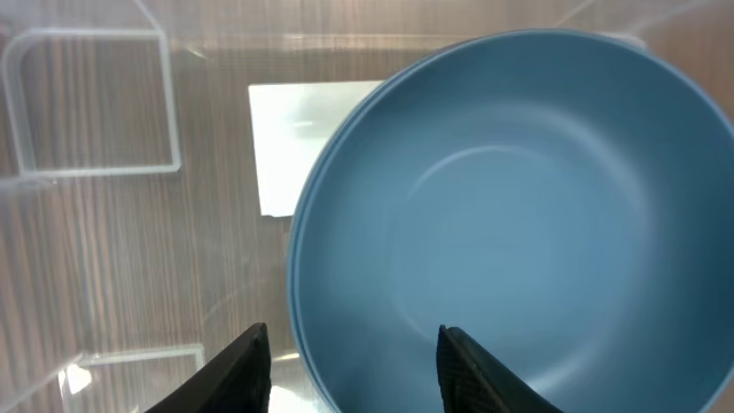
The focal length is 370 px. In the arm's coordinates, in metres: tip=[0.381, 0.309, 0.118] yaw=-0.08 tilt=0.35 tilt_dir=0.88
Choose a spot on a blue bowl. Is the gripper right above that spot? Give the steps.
Blue bowl: at (516, 211)
Spot straight below the gripper: (327, 254)
Offset right in the picture ≈ 0.107 m
Offset up in the picture ≈ 0.015 m
Picture right, in the arm's axes = (cos(yaw), sin(yaw)) = (cos(-0.08), sin(-0.08)) = (0.997, -0.080)
Picture up, in the arm's axes = (-sin(yaw), cos(yaw)) = (0.080, 0.997)
Move = offset right · picture right + offset up · picture up = 0.107 · (0.997, -0.080) + 0.015 · (0.080, 0.997) = (0.108, 0.006) m
Target = tip + move = (0.381, 0.309) + (0.108, 0.006) = (0.489, 0.315) m
Length of the move = √(0.108² + 0.006²) = 0.108 m
Lined up (within 0.02 m)? 0.108 ≥ 0.02, so no
